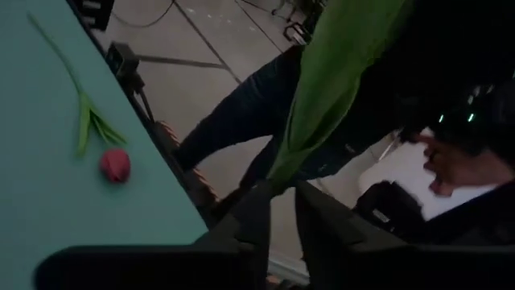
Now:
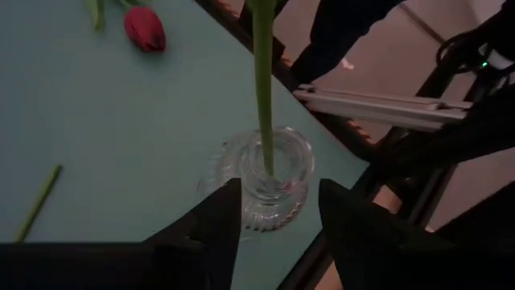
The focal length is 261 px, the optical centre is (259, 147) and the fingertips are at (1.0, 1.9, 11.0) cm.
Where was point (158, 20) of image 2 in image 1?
[129, 162]
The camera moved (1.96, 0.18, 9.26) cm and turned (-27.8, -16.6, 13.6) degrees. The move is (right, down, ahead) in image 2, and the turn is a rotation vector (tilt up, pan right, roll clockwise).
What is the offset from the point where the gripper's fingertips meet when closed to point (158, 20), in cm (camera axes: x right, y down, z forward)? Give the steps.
Match in image 1: (129, 162)
Lens distortion: small
With the camera's turn undone = (129, 162) rotated by (27.8, 16.6, -13.6) degrees = (201, 55)
Disparity in x = 201 − 158 = 43 px
Pixels from centre = 201 − 259 = -58 px
Depth = (focal length × move right − pixels from centre × move ahead) / disparity = (261 × 1.96 − (-58) × 9.26) / 43 = (511.56 − (-537.08)) / 43 = 1048.64 / 43 = 24.4 cm
Right of the camera ≈ -9.6 cm
Down from the camera ≈ -12.0 cm
From the fingertips = (right, down, depth) − fingertips = (-9.6, -12.0, 24.4) − (1.0, 1.9, 11.0) = (-10.6, -13.9, 13.4) cm
Between the fingers? no
